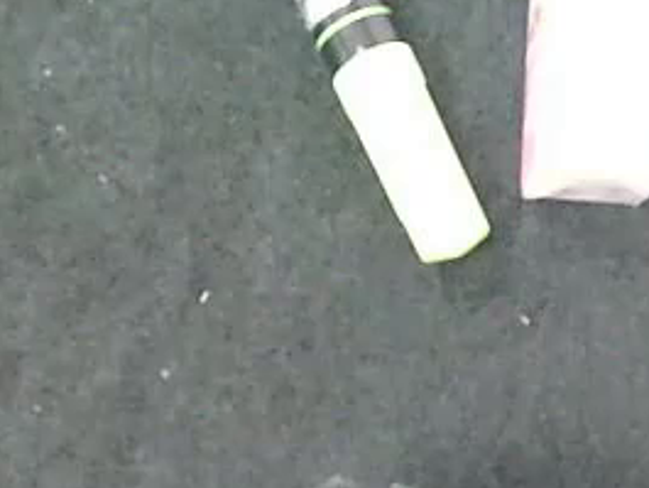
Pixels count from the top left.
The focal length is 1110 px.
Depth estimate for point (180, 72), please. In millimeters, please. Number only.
150
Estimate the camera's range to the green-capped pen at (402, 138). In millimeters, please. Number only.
136
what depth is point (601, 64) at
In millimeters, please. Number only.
126
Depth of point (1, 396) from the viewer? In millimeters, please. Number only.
146
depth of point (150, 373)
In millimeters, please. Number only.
144
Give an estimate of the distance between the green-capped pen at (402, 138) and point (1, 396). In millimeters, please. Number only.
61
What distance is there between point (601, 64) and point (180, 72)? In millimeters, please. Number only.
55
